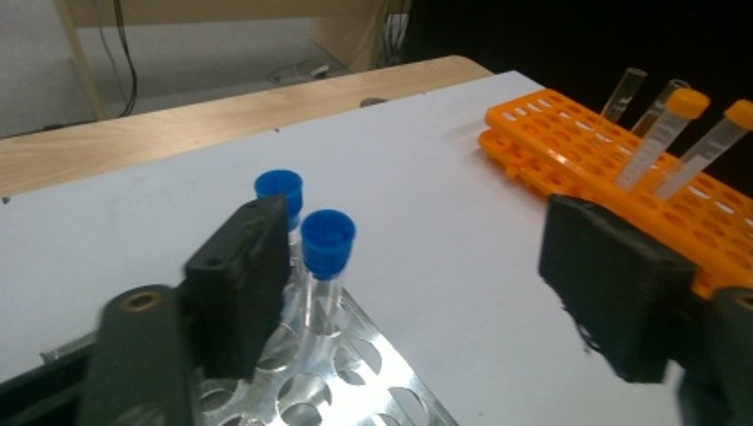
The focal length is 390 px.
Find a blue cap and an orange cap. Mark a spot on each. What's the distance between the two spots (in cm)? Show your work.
Blue cap: at (327, 228), depth ≈ 9.9 cm
Orange cap: at (688, 102), depth ≈ 24.9 cm
Offset in the image plane ≈ 22.9 cm
Depth offset = 24.9 − 9.9 = 15.0 cm
Straight-line distance = √(offset in the image plane² + depth offset²) = √(22.9² + 15.0²) = 27.4 cm
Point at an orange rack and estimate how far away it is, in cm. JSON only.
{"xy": [560, 149], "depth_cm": 33.6}
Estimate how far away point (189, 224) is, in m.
0.265
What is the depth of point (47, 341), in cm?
19.6
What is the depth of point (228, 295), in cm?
6.6
